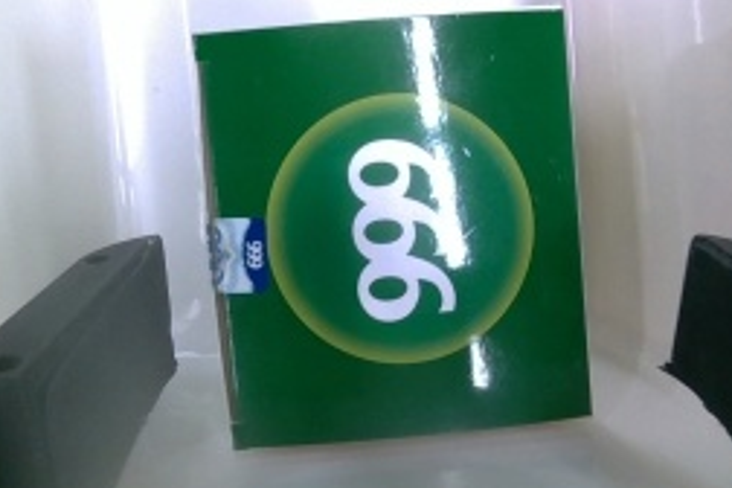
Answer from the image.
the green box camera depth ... 127 millimetres.
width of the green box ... 73 millimetres.
